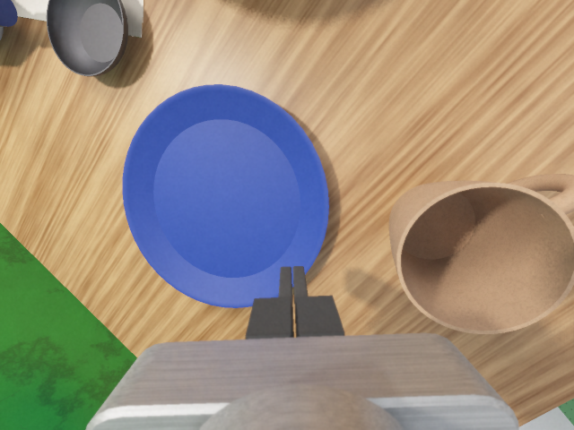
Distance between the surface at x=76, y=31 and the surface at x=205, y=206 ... 0.204 metres
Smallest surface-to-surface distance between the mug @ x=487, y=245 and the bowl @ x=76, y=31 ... 0.262 metres
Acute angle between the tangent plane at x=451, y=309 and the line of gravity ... 2°
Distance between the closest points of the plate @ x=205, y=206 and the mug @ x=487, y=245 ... 0.047 metres
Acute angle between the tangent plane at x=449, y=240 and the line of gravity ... 90°
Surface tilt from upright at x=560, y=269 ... 1°
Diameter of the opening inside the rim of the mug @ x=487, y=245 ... 0.074 metres
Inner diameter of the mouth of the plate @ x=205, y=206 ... 0.199 metres
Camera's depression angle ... 72°
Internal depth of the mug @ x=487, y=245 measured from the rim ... 0.086 metres
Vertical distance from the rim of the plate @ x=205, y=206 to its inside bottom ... 0.012 metres
